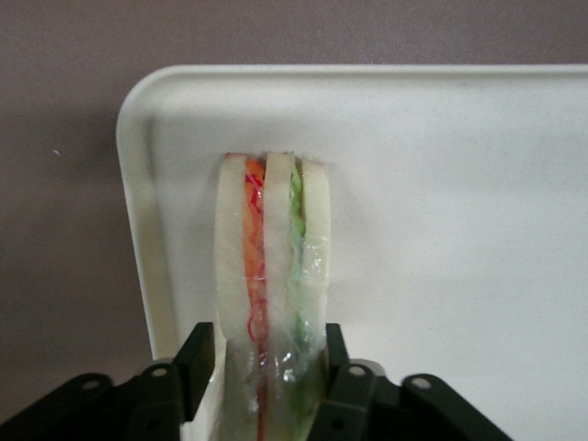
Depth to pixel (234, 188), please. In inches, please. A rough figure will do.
6 in.
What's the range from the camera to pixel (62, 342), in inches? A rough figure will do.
8 in.
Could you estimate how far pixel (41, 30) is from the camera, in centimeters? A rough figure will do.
16 cm.
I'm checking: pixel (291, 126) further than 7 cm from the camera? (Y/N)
Y.
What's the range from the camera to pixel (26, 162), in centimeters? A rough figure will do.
18 cm.
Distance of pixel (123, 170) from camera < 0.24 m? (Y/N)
Y.
